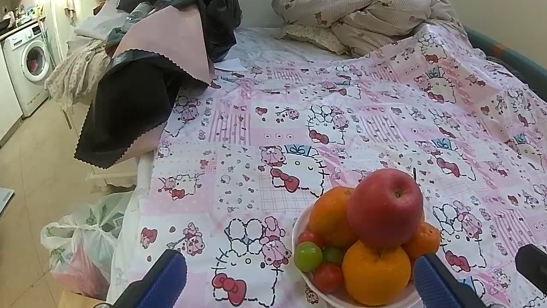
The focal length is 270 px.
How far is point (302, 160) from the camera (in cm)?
48.2
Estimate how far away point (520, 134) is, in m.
0.580
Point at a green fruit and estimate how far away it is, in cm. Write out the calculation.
Location: (308, 256)
Opposite edges: (296, 267), (317, 245)
Size in the image = √((317 - 296)² + (267 - 245)²) = 30 px
Actual size ≈ 3.3 cm
Distance from the camera = focal length × actual size / size in the image = 270 × 3.3 / 30 = 29.7 cm
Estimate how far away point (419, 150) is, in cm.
52.7
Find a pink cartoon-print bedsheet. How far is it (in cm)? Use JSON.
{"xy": [341, 123], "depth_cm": 59.2}
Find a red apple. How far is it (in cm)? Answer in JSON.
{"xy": [385, 208], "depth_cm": 24.3}
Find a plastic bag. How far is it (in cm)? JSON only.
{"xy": [83, 240], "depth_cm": 53.7}
